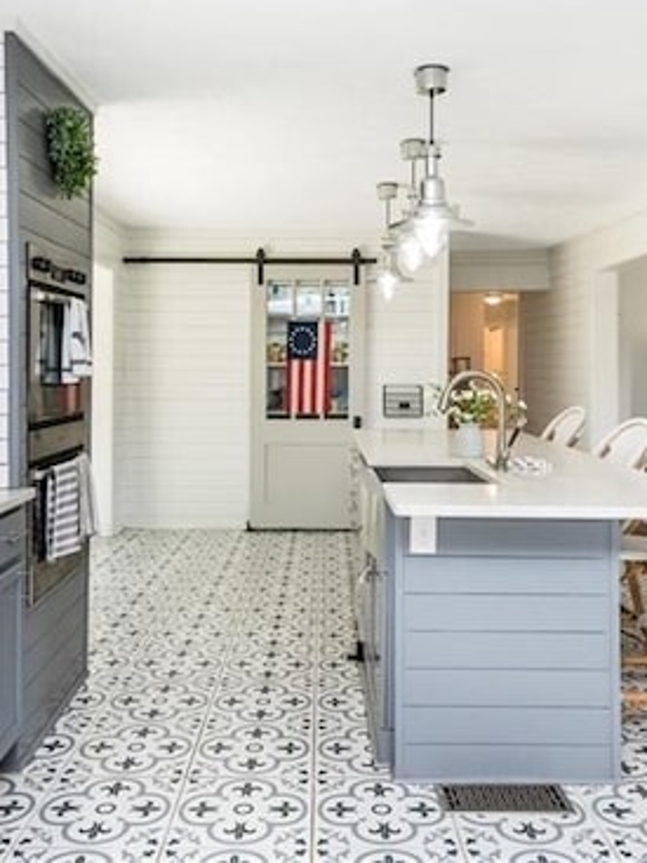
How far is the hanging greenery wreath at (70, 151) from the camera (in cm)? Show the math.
Edge pixels: (66, 105), (76, 197)
True size ≈ 35.2 cm
Apparent size = √((76 - 66)² + (197 - 105)²) = 93 px
Focal length ≈ 880 px
Distance from the camera = focal length · true size / apparent size = 880 · 35.2 / 93 = 333.1 cm
